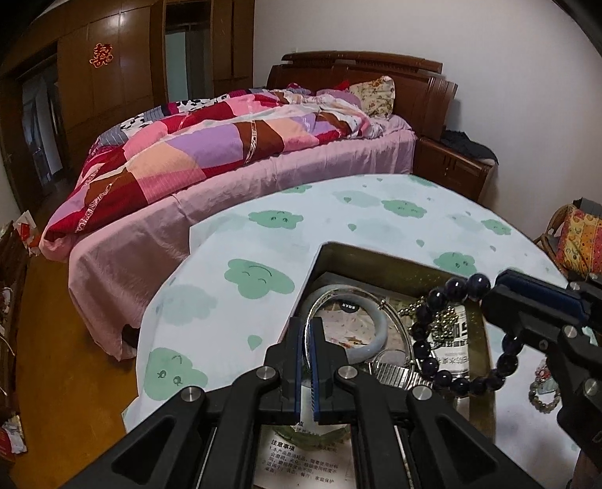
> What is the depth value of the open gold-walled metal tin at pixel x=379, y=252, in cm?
19.9
